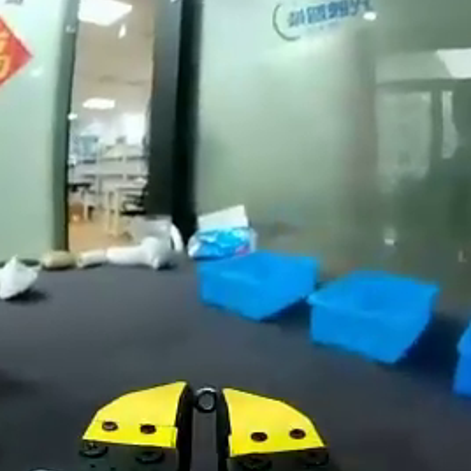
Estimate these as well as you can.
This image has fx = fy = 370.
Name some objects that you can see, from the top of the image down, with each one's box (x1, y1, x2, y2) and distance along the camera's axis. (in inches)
- blue plastic bin: [197, 251, 318, 320], 17.8 in
- blue plastic bin: [309, 271, 439, 364], 13.0 in

